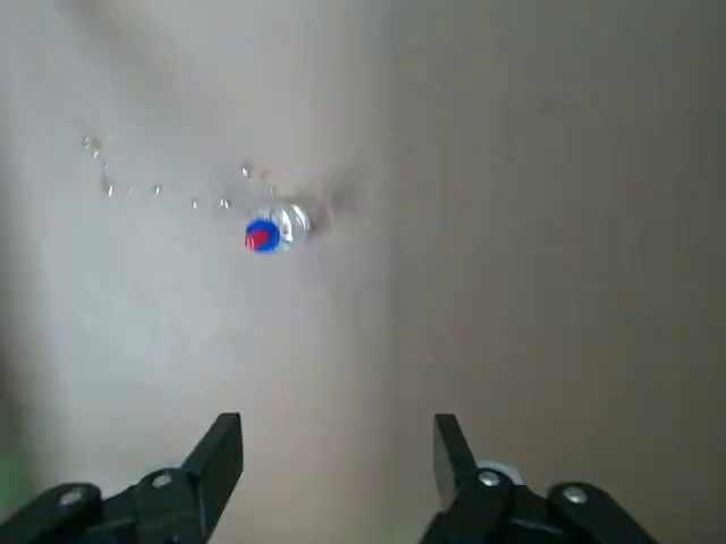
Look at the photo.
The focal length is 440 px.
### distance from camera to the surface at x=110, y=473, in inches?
It's about 26.3 inches away.

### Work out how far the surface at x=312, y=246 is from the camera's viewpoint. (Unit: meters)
0.553 meters or so.

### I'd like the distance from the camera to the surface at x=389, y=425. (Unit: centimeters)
Estimated at 59.8 centimeters.

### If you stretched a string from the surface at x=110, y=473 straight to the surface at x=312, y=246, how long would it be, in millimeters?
They're about 485 millimeters apart.

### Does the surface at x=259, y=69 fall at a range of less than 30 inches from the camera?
Yep.

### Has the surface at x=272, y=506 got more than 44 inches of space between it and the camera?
Nope.

